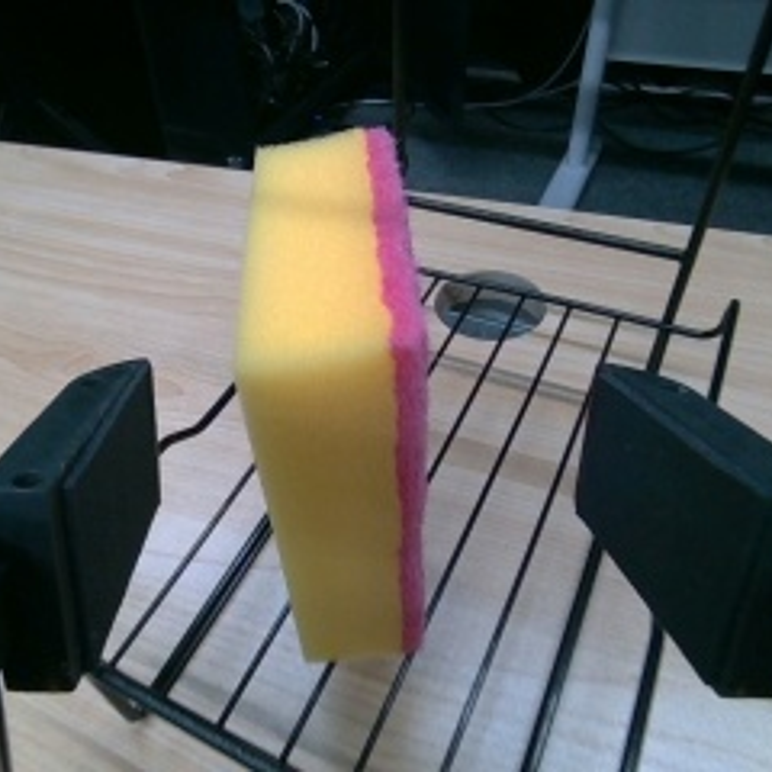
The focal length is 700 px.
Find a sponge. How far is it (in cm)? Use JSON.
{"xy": [332, 316], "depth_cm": 10.8}
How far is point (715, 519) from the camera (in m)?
0.07
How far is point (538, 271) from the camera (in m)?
0.33
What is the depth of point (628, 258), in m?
0.33
